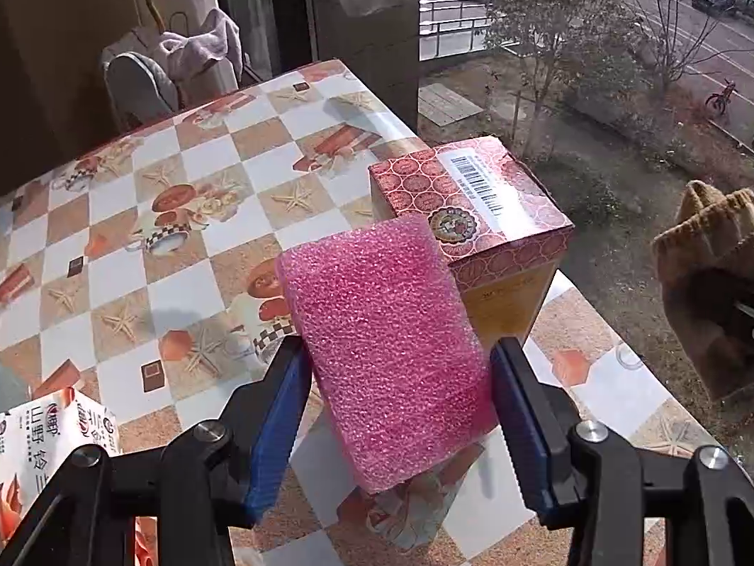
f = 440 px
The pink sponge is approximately 4 cm in width.
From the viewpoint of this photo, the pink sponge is 11 cm away.
